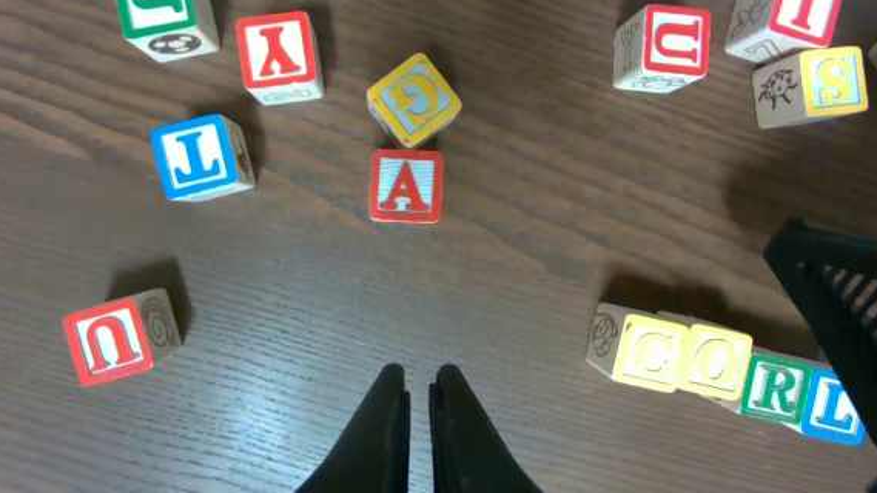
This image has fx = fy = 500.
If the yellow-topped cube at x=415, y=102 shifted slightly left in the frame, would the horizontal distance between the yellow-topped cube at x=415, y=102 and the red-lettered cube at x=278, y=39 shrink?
yes

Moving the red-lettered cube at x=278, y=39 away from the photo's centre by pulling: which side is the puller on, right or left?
left

